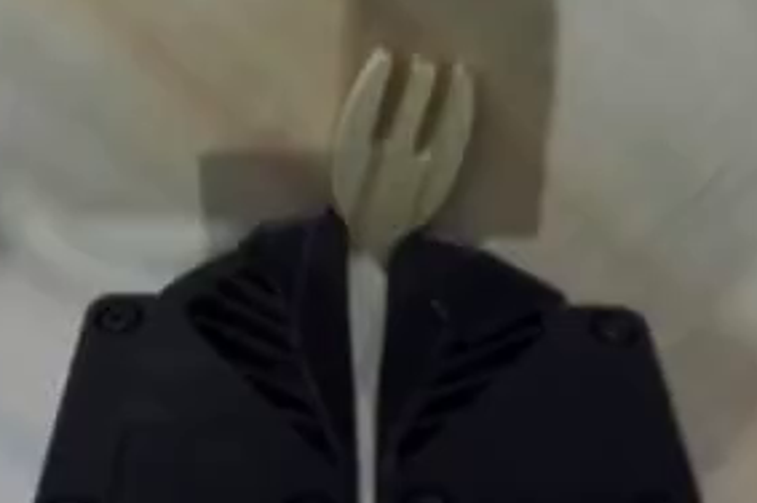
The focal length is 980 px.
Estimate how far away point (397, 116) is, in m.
0.196
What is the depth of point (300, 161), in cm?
19.8
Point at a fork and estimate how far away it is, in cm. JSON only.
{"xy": [394, 172], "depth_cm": 20.3}
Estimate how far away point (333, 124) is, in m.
0.197
